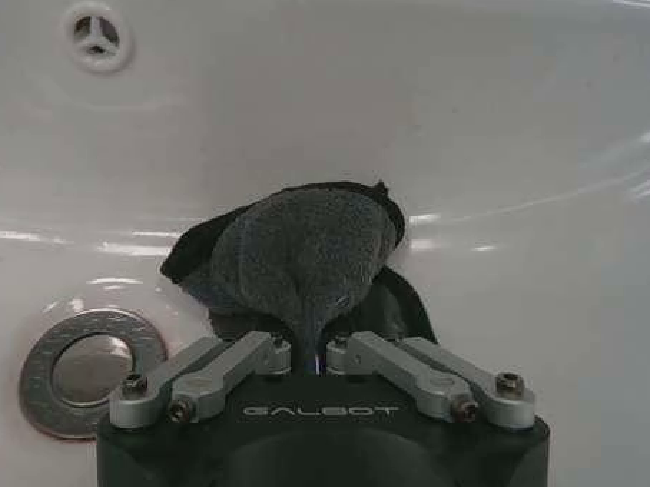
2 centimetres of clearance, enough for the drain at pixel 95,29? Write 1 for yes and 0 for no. 0
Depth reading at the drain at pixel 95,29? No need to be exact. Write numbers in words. twenty-four centimetres
